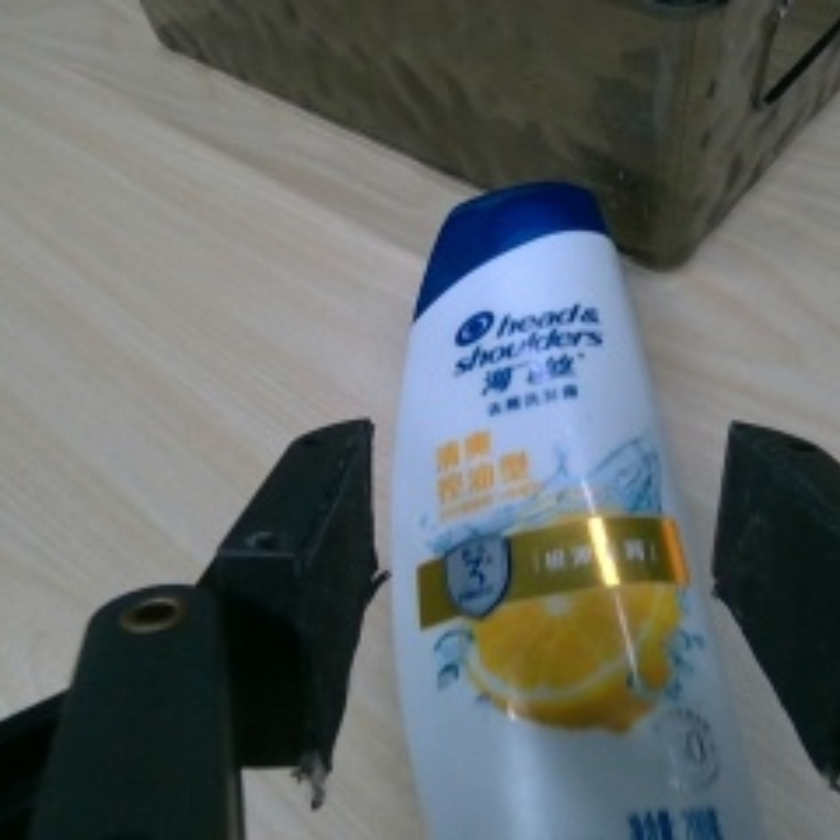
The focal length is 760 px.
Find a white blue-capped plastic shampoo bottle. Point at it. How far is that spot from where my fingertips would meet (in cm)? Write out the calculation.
Where the fingertips would meet: pixel (531, 464), depth ≈ 11.2 cm
White blue-capped plastic shampoo bottle: pixel (572, 736), depth ≈ 12.1 cm
Forward = object depth - fingertip depth = 12.1 - 11.2 = 0.9 cm
Right of the fingertips ≈ 0.7 cm
Down from the fingertips ≈ 4.4 cm
Distance = √(forward² + right² + down²) = √(0.9² + 0.7² + 4.4²) = 4.5 cm
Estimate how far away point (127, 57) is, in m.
0.323
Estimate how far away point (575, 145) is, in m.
0.200
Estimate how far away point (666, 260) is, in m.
0.214
